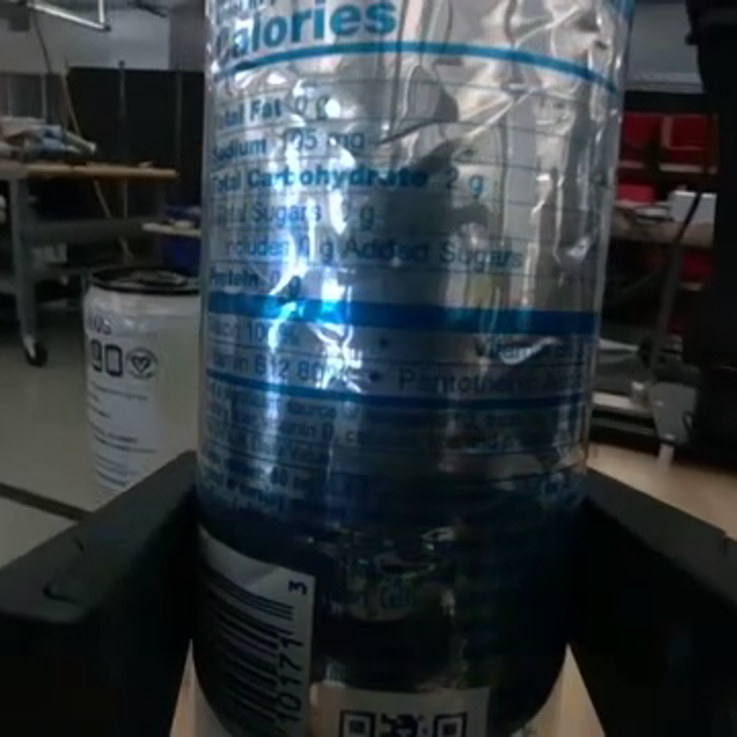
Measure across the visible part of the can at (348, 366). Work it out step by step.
Physical size ≈ 4.7 cm
Opposite edges: (201, 364), (592, 371)
Apparent size = sqrt((592 - 201)^2 + (371 - 364)^2) = 391 px
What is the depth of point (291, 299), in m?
0.072
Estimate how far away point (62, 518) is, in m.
2.018
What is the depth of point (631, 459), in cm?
63.8
